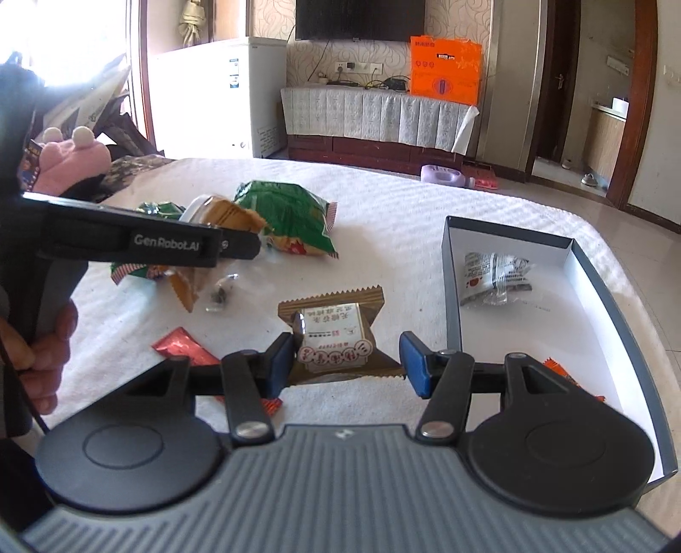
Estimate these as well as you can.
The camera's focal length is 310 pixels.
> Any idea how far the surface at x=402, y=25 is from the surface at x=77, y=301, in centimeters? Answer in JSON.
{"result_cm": 224.3}
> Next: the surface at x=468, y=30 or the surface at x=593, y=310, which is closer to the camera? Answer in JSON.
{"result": "surface at x=593, y=310"}
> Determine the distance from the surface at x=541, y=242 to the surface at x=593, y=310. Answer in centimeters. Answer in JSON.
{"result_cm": 10.5}
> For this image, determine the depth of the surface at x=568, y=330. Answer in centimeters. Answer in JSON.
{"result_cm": 24.2}
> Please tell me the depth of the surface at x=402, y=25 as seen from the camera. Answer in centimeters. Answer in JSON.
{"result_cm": 165.8}
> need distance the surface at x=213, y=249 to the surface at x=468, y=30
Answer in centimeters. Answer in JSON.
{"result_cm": 231.5}
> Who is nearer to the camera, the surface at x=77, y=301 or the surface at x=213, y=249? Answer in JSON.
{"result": "surface at x=213, y=249"}
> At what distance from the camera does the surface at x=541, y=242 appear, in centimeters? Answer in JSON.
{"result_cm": 31.8}
